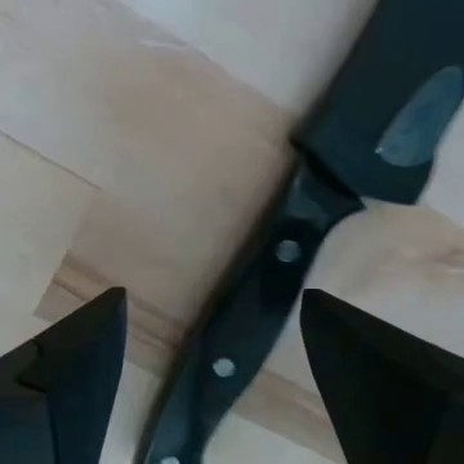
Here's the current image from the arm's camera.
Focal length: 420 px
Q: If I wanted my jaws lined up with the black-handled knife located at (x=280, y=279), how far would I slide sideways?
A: right by 18 mm
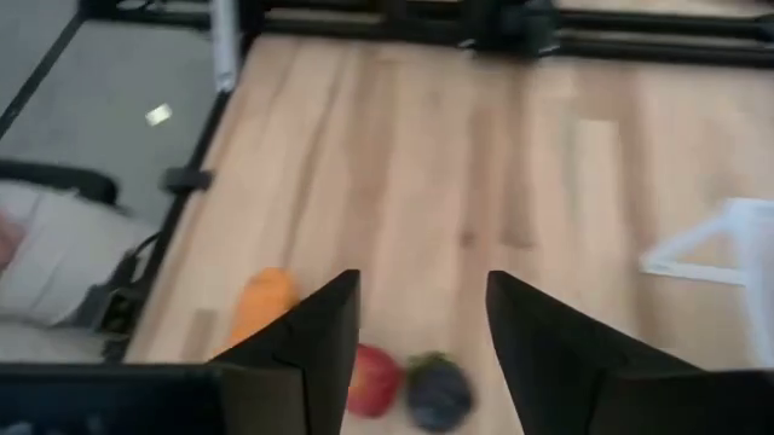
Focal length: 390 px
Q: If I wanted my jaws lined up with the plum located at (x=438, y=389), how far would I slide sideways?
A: right by 30 mm
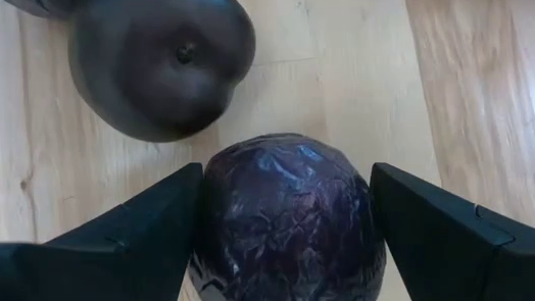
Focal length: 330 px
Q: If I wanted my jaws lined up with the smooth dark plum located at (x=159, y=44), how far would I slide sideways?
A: left by 37 mm
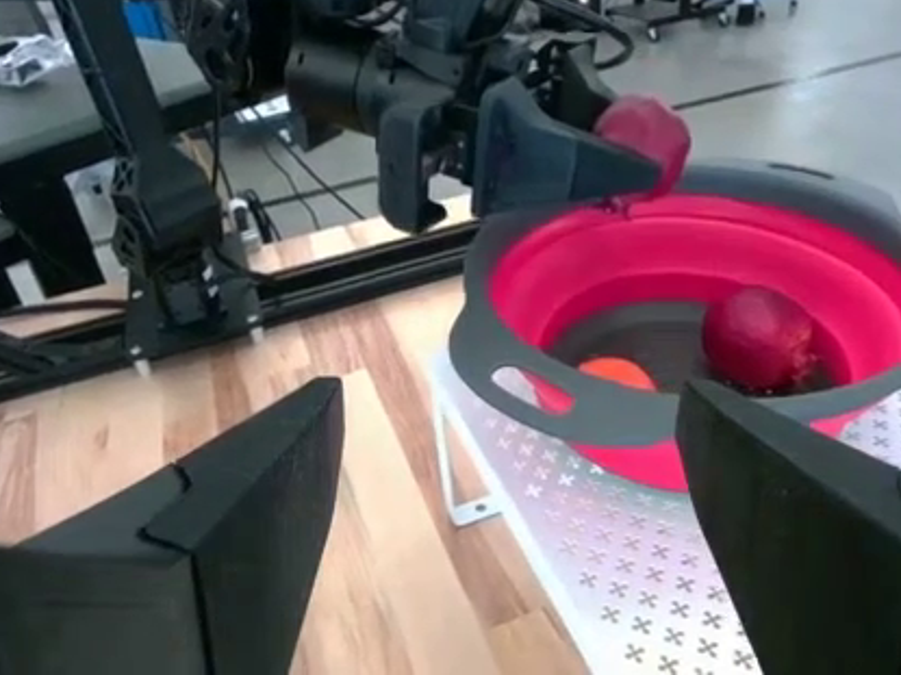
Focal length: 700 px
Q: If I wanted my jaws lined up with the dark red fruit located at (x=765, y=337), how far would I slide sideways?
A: right by 141 mm
